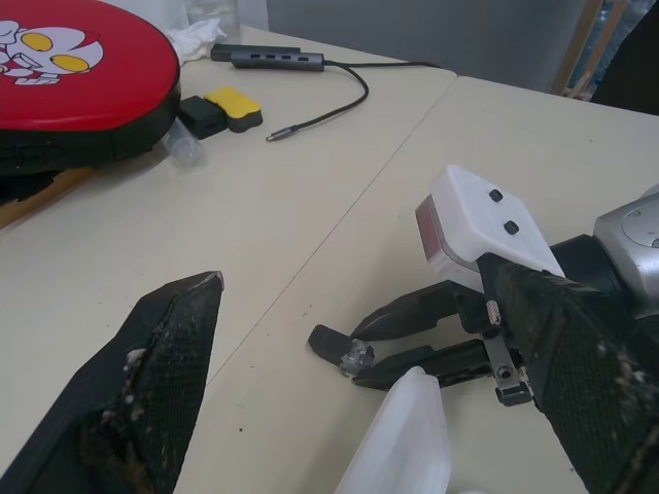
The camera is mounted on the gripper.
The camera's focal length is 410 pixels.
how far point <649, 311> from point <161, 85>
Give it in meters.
0.368
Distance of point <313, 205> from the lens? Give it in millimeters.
348
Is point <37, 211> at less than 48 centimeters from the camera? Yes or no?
Yes.
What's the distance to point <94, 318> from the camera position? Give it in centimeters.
26.8
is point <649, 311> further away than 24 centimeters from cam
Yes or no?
No.
